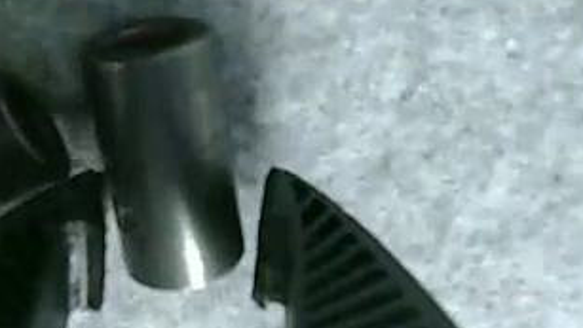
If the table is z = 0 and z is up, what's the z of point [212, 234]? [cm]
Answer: 1.8 centimetres
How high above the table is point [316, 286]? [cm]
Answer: 3.1 centimetres
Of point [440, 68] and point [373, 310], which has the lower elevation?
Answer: Point [440, 68]
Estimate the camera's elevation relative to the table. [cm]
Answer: 11.8 centimetres
